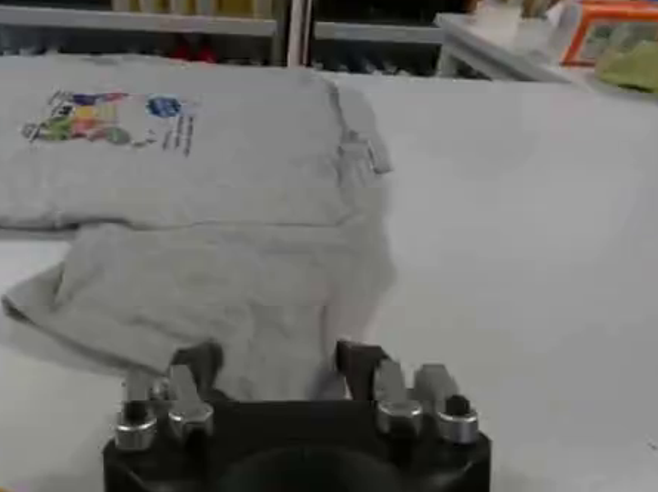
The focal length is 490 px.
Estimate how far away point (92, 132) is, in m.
0.389
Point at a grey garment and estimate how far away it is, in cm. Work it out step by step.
Position in the image: (155, 291)
Endpoints: (24, 316), (348, 308)
Size in the image = √((348 - 24)² + (316 - 308)²) = 324 px
Physical size ≈ 15.5 cm
Depth = focal length · physical size / size in the image = 490 · 15.5 / 324 = 23.4 cm
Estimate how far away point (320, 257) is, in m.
0.282
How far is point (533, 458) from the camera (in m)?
0.190
